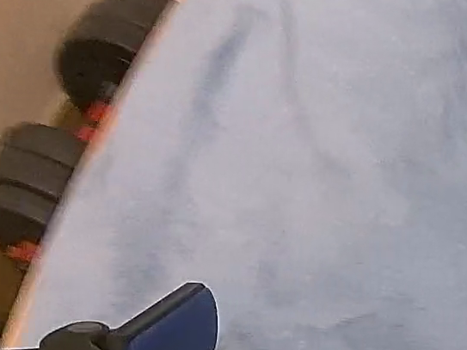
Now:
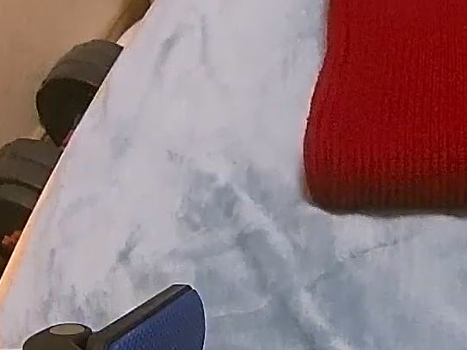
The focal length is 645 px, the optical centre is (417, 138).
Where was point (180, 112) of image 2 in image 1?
[249, 215]
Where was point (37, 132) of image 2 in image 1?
[53, 108]
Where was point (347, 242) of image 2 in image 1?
out of view
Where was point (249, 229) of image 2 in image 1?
out of view
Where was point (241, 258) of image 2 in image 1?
out of view
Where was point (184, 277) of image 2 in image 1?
out of view
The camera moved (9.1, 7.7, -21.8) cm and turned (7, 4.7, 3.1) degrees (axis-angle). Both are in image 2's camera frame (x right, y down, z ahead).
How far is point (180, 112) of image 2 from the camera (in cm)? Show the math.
Same point in image 1: (249, 215)
Lens distortion: too large to triangulate
Depth by eye ~ 43.5 cm
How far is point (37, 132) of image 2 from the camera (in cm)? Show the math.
Same point in image 1: (53, 108)
Lens distortion: too large to triangulate
Depth by eye ~ 94.0 cm
